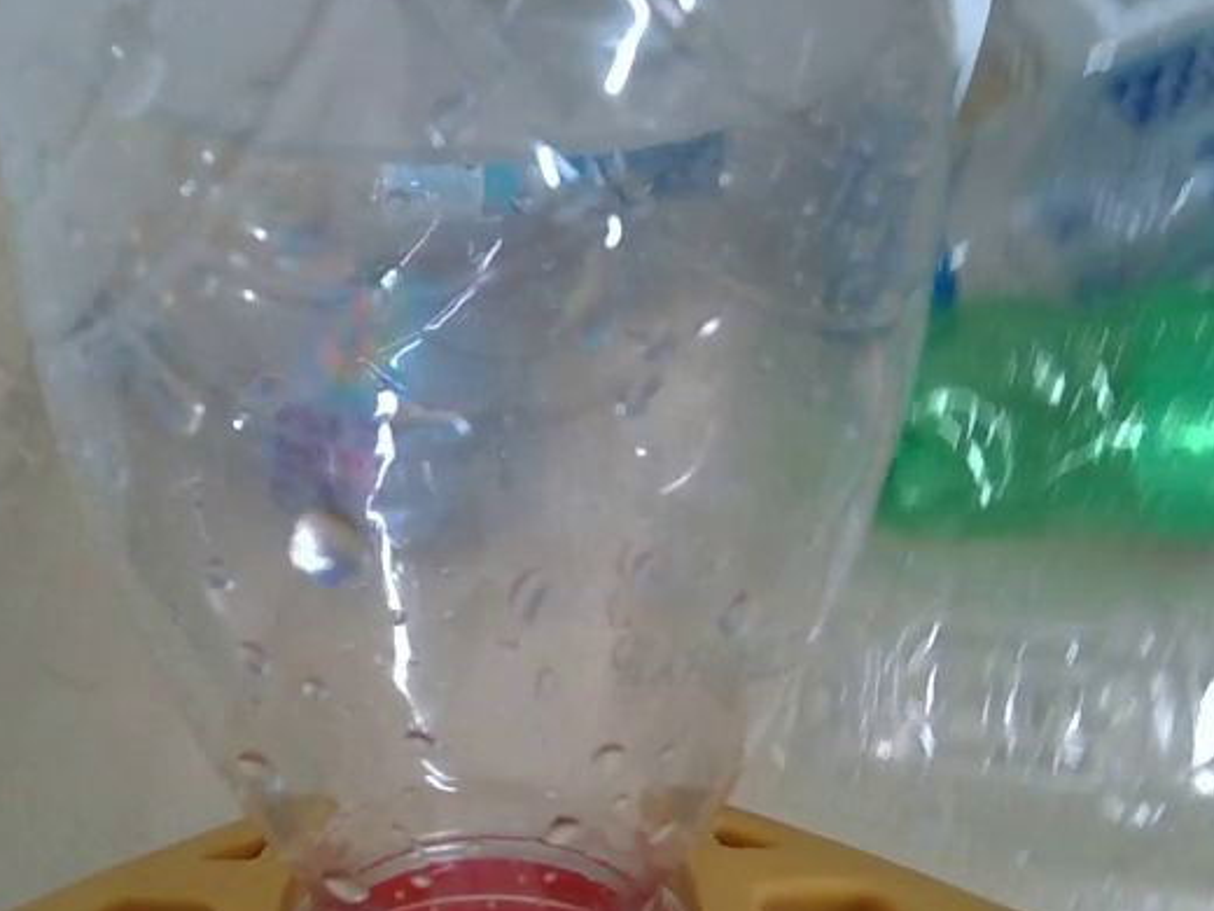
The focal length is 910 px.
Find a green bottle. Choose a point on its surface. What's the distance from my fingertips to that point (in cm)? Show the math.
Where the fingertips would meet: pixel (484, 840), depth ≈ 9.4 cm
Green bottle: pixel (1079, 419), depth ≈ 19.2 cm
Forward = object depth - fingertip depth = 19.2 - 9.4 = 9.8 cm
Right of the fingertips ≈ 12.8 cm
Down from the fingertips ≈ -5.3 cm
Total distance = √(forward² + right² + down²) = √(9.8² + 12.8² + (-5.3)²) = 17.0 cm
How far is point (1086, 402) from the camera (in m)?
0.191
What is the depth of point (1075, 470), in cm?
19.4
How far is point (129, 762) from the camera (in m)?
0.263
